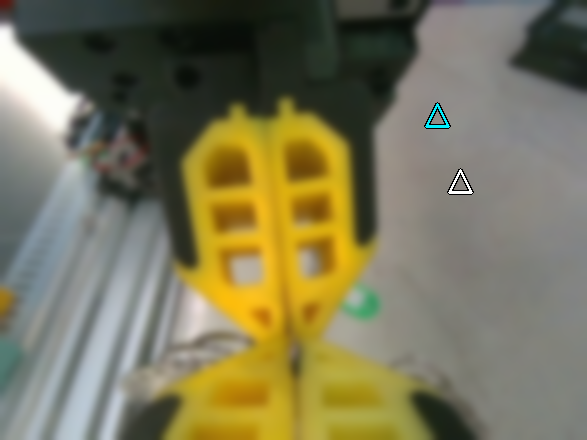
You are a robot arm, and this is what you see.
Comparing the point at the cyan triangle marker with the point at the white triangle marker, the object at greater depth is the point at the cyan triangle marker.
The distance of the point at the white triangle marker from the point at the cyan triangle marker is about 9.3 centimetres.
